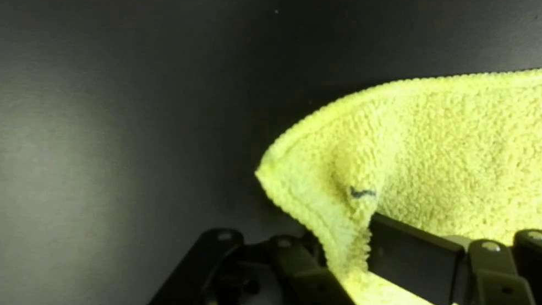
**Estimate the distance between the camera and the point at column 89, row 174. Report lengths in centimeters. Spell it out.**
sixteen centimetres

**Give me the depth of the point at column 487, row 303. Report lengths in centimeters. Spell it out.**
nine centimetres

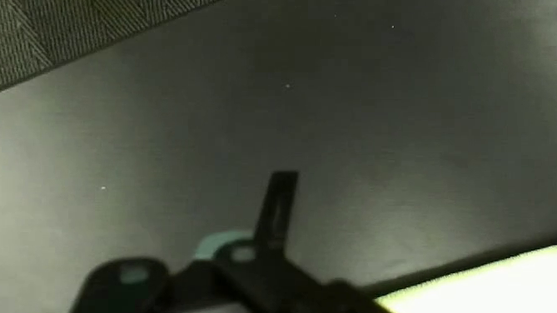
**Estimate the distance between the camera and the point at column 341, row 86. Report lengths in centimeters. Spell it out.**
forty-one centimetres

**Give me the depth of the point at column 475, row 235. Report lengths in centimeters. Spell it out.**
forty-four centimetres

